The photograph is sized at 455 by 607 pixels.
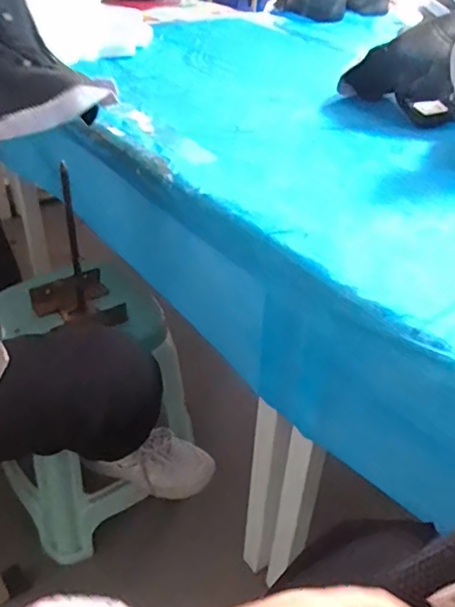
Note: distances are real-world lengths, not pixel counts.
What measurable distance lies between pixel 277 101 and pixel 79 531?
860mm

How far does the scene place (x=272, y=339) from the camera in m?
0.698

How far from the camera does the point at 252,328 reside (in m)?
0.729

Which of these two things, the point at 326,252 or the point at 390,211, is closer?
the point at 326,252

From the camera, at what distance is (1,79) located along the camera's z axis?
0.662m

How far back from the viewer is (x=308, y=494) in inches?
31.34

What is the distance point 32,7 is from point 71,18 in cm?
7.9

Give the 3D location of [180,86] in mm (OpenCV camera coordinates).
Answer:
(-90, -410, 1043)

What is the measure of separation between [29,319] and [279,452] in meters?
0.476

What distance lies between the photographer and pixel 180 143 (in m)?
0.803

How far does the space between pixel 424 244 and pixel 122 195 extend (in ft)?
1.553

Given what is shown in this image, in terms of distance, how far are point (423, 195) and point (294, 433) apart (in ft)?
1.182

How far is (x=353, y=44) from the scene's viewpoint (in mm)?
1329

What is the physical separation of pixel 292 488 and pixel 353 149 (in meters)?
0.499

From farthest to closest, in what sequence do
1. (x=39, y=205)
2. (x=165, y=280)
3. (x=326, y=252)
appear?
(x=39, y=205), (x=165, y=280), (x=326, y=252)

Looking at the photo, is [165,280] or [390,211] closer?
[390,211]

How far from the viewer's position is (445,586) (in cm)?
22.1

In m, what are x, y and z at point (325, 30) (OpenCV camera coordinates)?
(0.252, -0.698, 1.415)

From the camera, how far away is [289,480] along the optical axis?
79.6cm

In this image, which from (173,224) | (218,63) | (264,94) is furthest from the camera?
(218,63)

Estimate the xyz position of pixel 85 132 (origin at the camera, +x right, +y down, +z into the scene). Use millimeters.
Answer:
(-221, -267, 861)

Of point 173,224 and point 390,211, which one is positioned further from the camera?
point 173,224

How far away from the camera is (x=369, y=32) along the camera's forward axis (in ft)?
4.541
